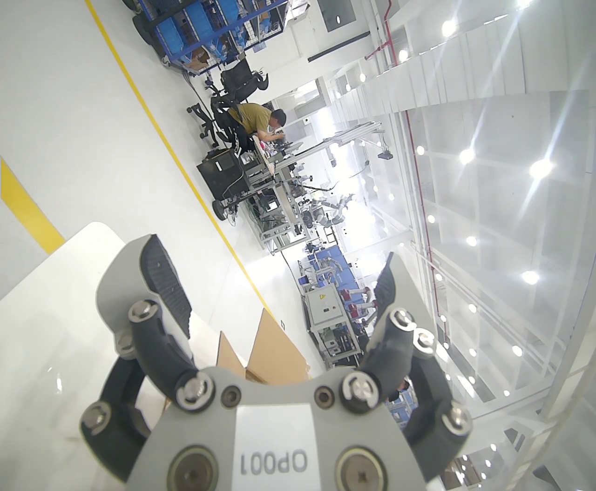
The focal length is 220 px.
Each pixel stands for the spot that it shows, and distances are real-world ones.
[request] How far would I have to move to get from the spot at pixel [430, 10] to the spot at pixel [58, 170] in a straight line?
[reply] About 6.061 metres
[request] How far would I have to move to get from the spot at pixel [339, 376] to the spot at pixel [138, 308] in a straight line?
[reply] About 0.082 metres
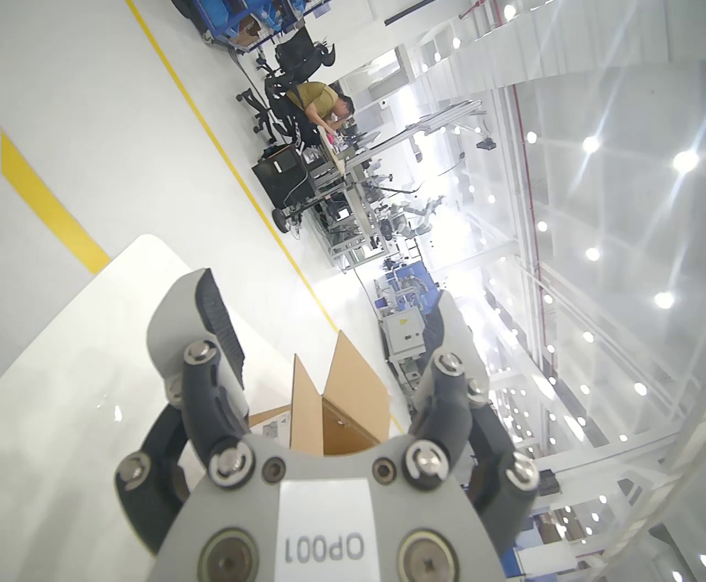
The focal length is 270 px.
[request] How far would I have to move to get from the spot at pixel [246, 287] to the spot at pixel [314, 103] in a straight line?
[reply] About 2.349 metres
[request] How far would I have to move to get from the spot at pixel [153, 491] to the spot at pixel [571, 92] in a straight line?
[reply] About 5.827 metres
